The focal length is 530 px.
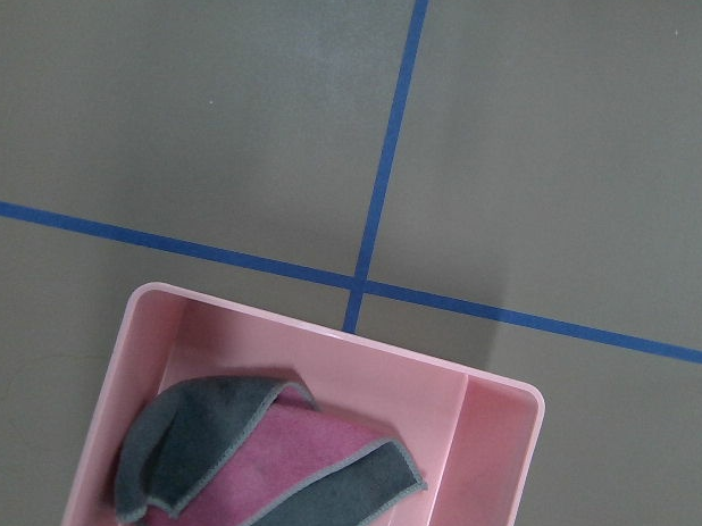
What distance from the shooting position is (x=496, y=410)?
357mm

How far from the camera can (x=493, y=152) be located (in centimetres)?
41.4

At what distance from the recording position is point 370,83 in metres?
0.404

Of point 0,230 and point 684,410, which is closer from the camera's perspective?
point 0,230

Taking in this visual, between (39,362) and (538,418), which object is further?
(39,362)

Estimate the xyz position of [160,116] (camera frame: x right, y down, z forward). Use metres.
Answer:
(-0.140, -0.108, 0.389)

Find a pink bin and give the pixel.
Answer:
[329,345]

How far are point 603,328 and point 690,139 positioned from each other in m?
0.173

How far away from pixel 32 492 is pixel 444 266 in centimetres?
34.6

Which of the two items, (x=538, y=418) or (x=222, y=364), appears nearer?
(x=538, y=418)

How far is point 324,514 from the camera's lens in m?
0.388

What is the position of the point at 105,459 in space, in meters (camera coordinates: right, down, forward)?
(-0.147, 0.118, 0.314)

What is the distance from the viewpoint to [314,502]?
0.389 m

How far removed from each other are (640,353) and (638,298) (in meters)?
0.045

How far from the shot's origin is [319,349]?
15.72 inches

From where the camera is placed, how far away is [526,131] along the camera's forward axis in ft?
1.366

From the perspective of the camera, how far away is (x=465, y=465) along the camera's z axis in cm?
38.0

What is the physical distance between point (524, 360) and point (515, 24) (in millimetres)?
267
